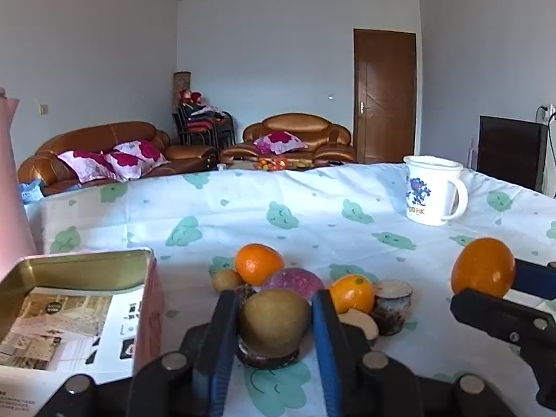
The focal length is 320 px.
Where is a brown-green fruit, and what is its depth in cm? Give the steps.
Pixel: (275, 322)
Edges: (275, 288), (275, 358)
Size in pixels = 358 - 288 = 70 px
True size ~ 2.5 cm
Depth = focal length * true size / size in pixels = 320 * 2.5 / 70 = 11.4 cm
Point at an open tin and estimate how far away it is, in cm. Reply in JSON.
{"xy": [83, 274], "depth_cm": 27.0}
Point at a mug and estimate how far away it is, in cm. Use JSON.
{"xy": [434, 189], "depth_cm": 44.2}
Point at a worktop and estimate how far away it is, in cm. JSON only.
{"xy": [337, 221], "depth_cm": 48.3}
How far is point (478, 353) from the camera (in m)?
0.197
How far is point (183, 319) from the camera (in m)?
0.255
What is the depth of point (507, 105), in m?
1.856
